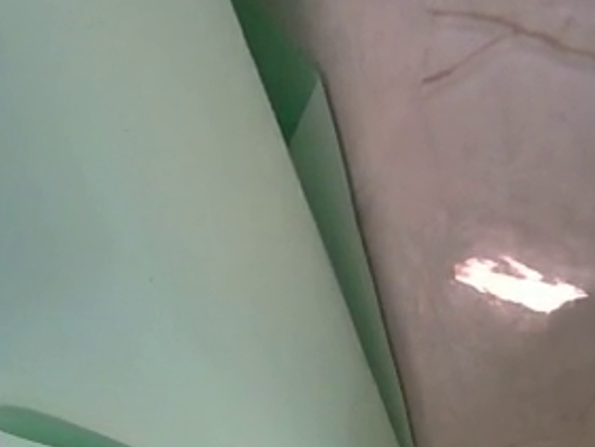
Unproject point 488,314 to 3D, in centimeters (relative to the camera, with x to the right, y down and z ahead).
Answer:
(1.5, 0.7, 6.7)

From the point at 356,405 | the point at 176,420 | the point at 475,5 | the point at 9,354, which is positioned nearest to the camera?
the point at 475,5

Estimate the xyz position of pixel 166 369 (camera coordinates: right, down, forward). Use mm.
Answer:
(-17, 19, 105)

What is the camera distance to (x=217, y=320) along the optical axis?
92 millimetres

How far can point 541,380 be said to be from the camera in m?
0.065

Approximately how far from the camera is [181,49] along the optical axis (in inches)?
3.24

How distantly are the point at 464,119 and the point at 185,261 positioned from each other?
4.1cm

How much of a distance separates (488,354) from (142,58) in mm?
46

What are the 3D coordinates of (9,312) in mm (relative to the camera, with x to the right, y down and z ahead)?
(-46, 14, 135)

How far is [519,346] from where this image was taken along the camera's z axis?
0.065 m

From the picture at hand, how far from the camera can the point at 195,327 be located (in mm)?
96

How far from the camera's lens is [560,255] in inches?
2.37

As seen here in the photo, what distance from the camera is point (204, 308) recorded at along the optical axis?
93 mm

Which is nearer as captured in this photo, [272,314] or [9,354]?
[272,314]

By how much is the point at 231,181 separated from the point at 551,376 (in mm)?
36

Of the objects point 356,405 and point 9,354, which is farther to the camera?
point 9,354

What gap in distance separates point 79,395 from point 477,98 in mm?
88

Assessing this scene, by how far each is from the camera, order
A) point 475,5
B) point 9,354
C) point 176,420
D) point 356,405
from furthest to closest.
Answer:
point 9,354 > point 176,420 > point 356,405 > point 475,5

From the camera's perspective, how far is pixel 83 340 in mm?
119

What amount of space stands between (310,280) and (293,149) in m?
0.012

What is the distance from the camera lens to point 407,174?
0.224 feet

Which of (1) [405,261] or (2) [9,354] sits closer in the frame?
(1) [405,261]

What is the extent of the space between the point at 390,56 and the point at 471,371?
0.088 feet
